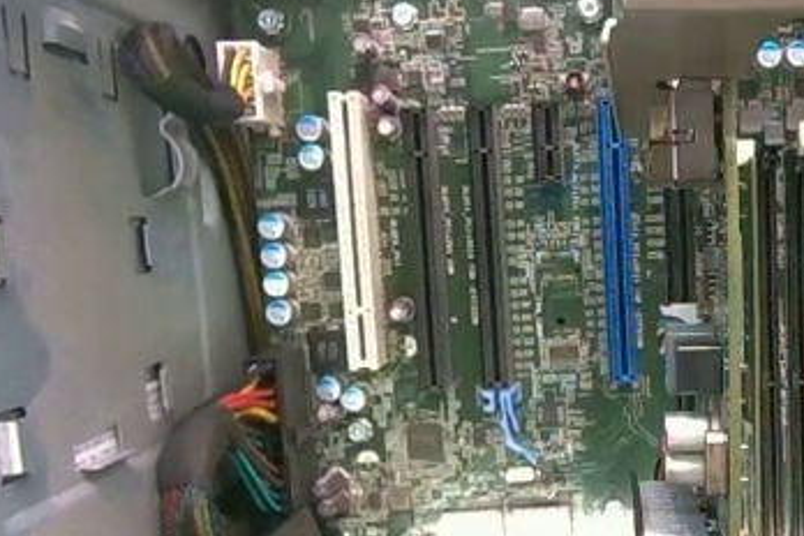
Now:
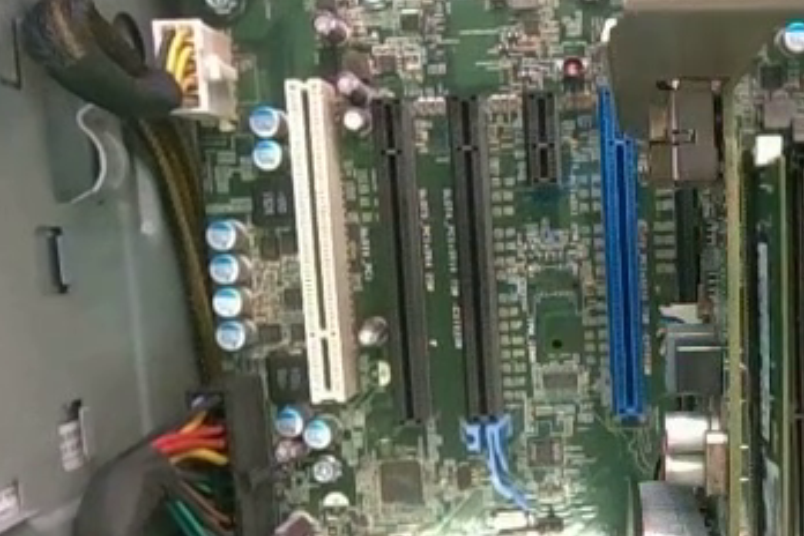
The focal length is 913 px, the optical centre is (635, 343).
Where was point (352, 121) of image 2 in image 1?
[384, 127]
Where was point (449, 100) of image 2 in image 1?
[468, 109]
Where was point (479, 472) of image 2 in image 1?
[493, 432]
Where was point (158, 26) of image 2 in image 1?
[221, 47]
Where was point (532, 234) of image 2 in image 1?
[539, 225]
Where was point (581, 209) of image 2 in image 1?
[581, 203]
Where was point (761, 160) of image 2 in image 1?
[740, 161]
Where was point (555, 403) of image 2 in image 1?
[559, 372]
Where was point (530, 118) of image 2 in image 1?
[537, 125]
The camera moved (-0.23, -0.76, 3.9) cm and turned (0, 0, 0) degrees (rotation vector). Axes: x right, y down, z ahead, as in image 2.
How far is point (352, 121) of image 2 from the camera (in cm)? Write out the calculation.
In image 1: (384, 127)
Lens distortion: small
Corrected for the turn = (384, 127) rotated by (0, 0, 0) degrees = (384, 127)
Shift in x = 384 − 352 = 32 px
Pixels from centre = 384 − 635 = -251 px
Depth = (focal length × move right − pixels from centre × move ahead) ÷ shift = (913 × (-0.23) − (-251) × 3.9) ÷ 32 = (-209.99 − (-978.9)) ÷ 32 = 768.91 ÷ 32 = 24.0 cm
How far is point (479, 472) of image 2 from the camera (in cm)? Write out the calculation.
In image 1: (493, 432)
Lens distortion: small
Corrected for the turn = (493, 432) rotated by (0, 0, 0) degrees = (493, 432)
Shift in y = 432 − 472 = -40 px
Pixels from centre = 432 − 343 = 89 px
Depth = (focal length × move down − pixels from centre × move ahead) ÷ shift = (913 × (-0.76) − 89 × 3.9) ÷ (-40) = (-693.88 − 347.1) ÷ (-40) = -1040.98 ÷ (-40) = 26.0 cm
